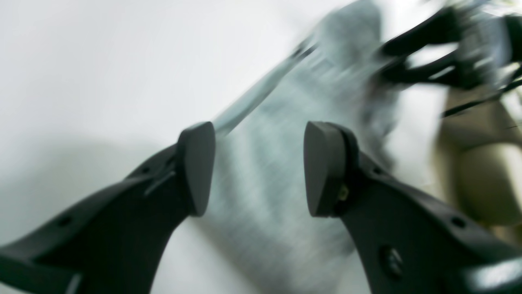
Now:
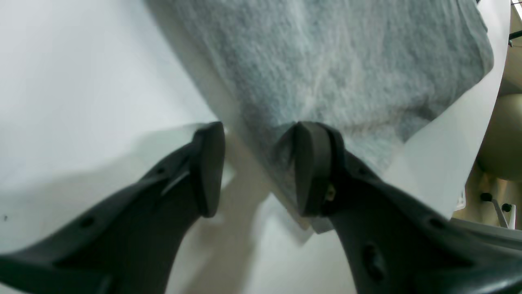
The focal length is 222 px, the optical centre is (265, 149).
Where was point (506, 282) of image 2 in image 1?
on the gripper
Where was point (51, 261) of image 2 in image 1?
on the gripper
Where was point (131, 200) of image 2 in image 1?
on the gripper
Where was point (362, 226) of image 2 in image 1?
on the gripper
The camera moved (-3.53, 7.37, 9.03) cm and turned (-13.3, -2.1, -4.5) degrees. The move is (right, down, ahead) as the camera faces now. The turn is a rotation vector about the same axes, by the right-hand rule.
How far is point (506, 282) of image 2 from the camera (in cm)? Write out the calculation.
In image 1: it moves with the camera, so can't triangulate
Depth ≈ 4.2 cm
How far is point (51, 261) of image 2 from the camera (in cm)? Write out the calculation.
In image 1: it moves with the camera, so can't triangulate
Depth ≈ 4.3 cm
